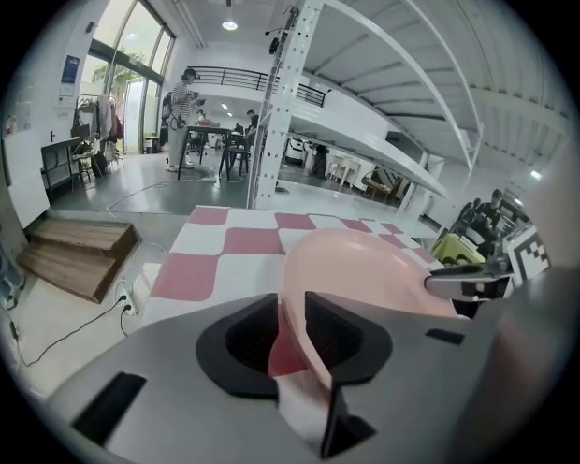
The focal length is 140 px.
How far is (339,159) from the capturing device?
4199 mm

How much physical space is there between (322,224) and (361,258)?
0.135m

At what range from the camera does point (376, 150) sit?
41.7 cm

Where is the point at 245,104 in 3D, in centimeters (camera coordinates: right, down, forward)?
(-176.0, -499.5, 420.2)

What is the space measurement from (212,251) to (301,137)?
3.137 ft

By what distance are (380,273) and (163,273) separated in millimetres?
279

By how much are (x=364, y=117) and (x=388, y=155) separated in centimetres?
485.3

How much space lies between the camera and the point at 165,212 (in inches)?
37.14

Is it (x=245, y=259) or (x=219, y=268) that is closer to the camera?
(x=219, y=268)

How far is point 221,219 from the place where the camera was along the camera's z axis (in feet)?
0.781

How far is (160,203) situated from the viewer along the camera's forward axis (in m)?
1.025

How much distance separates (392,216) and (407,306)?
1169mm

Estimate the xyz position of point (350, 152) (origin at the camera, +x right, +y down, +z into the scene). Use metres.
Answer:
(0.480, -0.628, 0.976)

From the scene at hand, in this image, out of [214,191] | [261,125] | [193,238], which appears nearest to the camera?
[193,238]

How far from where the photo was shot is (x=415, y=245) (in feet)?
1.124

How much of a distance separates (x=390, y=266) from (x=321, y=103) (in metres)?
7.737

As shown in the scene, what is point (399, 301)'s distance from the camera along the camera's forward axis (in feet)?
0.510

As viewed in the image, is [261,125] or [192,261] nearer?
[192,261]

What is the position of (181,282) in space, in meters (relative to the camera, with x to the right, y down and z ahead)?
(-0.114, 0.055, 0.124)

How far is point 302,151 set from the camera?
521.9 centimetres

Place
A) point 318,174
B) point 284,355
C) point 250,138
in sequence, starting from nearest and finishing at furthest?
1. point 284,355
2. point 250,138
3. point 318,174

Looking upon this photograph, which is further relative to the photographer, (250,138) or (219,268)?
(250,138)

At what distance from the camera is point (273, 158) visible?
359mm
